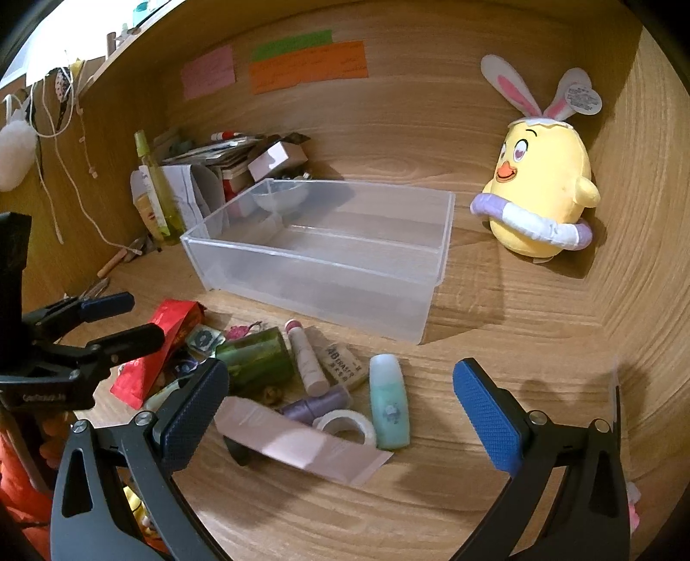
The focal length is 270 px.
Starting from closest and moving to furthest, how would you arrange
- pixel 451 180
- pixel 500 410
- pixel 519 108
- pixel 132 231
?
pixel 500 410 < pixel 519 108 < pixel 451 180 < pixel 132 231

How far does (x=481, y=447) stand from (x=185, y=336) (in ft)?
0.879

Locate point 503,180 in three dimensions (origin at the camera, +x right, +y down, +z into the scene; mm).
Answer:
(187, -122, 247)

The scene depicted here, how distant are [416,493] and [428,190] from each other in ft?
0.931

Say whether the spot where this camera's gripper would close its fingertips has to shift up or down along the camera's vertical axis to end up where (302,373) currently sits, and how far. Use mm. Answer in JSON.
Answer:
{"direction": "down", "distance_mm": 22}

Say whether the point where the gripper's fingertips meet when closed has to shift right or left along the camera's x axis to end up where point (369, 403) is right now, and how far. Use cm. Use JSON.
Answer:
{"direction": "right", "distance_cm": 2.0}

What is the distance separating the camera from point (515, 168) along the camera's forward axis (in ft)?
0.735

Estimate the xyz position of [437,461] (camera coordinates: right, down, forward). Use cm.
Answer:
(6.4, 11.4, 13.7)

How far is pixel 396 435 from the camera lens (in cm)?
14.7

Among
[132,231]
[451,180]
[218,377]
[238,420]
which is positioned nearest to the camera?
[218,377]

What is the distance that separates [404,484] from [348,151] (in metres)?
0.438

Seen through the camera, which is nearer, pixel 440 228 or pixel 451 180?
pixel 440 228

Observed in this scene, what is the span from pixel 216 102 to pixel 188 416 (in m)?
0.545

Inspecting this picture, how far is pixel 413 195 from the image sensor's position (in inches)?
11.16

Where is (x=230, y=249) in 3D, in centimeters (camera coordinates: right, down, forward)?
(-9.8, -3.3, 22.5)

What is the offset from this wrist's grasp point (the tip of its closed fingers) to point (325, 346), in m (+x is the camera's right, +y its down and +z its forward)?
(-0.014, 0.015, 0.094)

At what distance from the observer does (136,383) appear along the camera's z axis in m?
0.175

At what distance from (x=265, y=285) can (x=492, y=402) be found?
0.700ft

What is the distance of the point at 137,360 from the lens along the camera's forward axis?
0.194 meters

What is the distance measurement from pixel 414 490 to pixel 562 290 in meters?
0.268

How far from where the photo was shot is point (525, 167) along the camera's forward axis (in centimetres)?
21.2

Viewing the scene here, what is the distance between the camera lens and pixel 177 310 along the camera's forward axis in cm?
23.4

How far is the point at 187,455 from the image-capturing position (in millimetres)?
63

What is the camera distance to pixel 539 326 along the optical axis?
0.203m

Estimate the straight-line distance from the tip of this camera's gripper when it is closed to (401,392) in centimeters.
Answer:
6.8

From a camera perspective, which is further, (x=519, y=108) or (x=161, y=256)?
(x=161, y=256)

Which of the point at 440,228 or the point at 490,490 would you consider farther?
the point at 440,228
